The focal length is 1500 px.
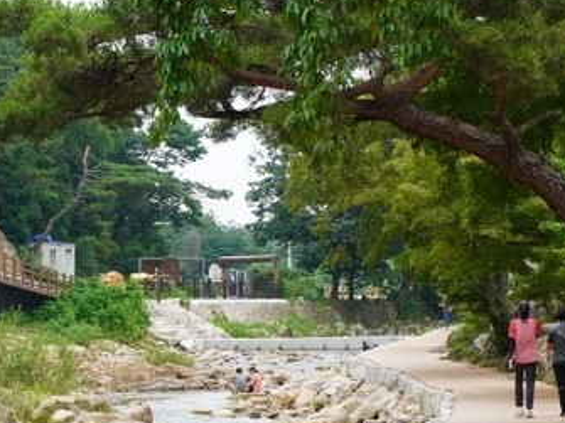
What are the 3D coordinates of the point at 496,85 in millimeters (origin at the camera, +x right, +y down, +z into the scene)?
(2501, -1478, 17396)

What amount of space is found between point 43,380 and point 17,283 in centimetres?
2103

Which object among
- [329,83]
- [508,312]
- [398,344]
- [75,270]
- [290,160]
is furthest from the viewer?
[75,270]

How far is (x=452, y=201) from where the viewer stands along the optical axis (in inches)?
917

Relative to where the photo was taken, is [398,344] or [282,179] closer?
[398,344]

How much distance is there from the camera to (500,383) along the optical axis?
80.6 feet

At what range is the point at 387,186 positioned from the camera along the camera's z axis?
1213 inches

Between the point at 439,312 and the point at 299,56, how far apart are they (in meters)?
67.4

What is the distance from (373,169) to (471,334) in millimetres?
5066

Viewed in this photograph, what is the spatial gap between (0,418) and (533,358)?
10.1 m

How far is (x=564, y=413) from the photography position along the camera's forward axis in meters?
17.2

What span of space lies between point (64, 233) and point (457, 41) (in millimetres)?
56360

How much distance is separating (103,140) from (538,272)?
5126 centimetres

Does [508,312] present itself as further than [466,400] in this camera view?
Yes

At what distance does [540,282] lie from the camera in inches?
889

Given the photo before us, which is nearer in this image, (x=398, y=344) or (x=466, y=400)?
(x=466, y=400)

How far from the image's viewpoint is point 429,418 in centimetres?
2089

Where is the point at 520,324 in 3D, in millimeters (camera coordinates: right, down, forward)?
(2762, 1313, 17279)

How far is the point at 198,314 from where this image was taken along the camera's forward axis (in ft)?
219

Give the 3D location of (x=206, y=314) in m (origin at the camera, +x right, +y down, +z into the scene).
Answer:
(-3.41, 4.63, 67.40)

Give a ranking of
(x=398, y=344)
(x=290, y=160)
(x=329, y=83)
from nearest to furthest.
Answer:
(x=329, y=83), (x=290, y=160), (x=398, y=344)

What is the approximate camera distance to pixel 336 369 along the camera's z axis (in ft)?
133

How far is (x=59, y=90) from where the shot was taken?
18149mm
